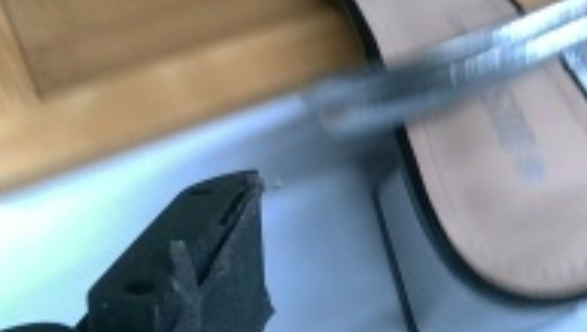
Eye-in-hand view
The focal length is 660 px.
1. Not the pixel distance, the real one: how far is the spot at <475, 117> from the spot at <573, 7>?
3.2cm
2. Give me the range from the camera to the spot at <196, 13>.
21.9cm
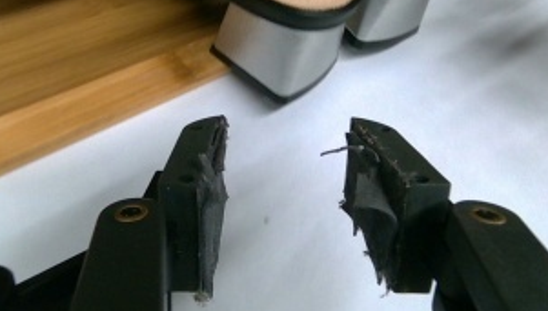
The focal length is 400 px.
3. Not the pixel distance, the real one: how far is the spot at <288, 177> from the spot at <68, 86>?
10.9cm
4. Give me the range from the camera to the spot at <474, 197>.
20.3cm
